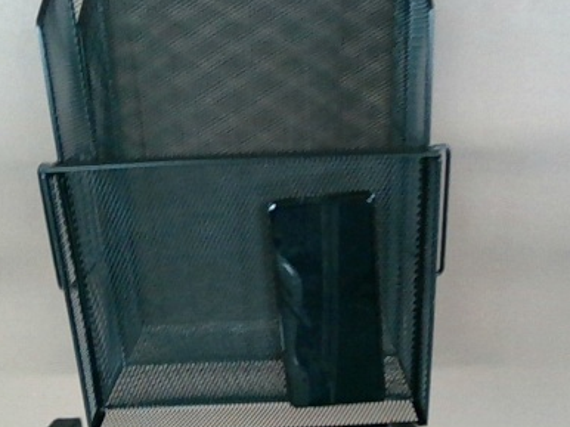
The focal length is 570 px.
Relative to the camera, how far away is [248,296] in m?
0.537

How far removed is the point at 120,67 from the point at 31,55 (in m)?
0.074

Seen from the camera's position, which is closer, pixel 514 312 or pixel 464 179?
pixel 464 179

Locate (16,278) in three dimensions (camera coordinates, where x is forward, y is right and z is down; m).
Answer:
(0.531, -0.252, 0.061)

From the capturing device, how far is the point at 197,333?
0.544 metres

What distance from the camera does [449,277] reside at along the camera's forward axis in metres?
0.537

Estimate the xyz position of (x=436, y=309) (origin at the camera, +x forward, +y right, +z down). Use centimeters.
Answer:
(54.7, 14.5, 9.2)

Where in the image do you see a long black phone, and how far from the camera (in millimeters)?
(325, 305), 392 millimeters

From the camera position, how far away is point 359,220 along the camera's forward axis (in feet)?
1.235

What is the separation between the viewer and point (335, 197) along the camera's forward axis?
372 mm

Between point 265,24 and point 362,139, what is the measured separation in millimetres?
127

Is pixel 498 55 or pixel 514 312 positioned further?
pixel 514 312

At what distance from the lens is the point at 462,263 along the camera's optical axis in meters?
0.534

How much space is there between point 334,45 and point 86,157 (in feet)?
0.719

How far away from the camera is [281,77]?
1.589 ft

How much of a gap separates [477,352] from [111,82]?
0.425 meters

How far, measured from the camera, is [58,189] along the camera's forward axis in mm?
362

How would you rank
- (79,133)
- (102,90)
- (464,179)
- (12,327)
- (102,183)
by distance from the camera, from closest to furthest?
(79,133) < (102,183) < (102,90) < (464,179) < (12,327)
